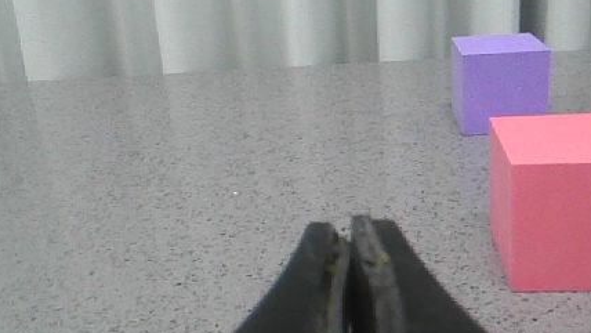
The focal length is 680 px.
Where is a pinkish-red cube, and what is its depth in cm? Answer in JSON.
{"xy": [573, 202], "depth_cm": 28.1}
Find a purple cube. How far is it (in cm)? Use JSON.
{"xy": [500, 82], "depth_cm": 47.4}
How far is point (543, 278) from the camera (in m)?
0.29
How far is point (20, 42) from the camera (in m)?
0.71
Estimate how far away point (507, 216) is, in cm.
29.9
